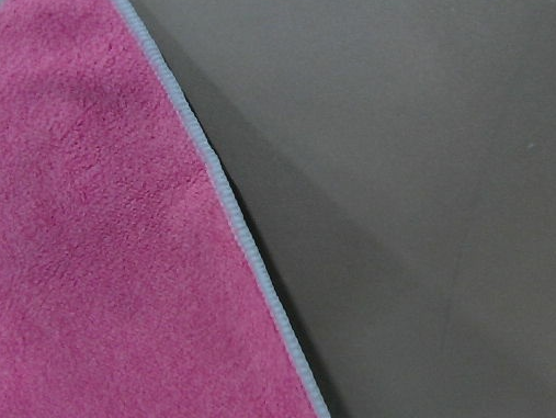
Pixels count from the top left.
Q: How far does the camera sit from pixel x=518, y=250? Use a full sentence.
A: Measured from the camera, pixel x=518, y=250 is 186 mm away.
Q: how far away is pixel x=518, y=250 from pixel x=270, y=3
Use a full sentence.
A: Pixel x=518, y=250 lies at a distance from pixel x=270, y=3 of about 137 mm.
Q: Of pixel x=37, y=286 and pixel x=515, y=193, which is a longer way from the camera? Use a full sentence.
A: In this photo, of pixel x=37, y=286 and pixel x=515, y=193, the more distant one is pixel x=37, y=286.
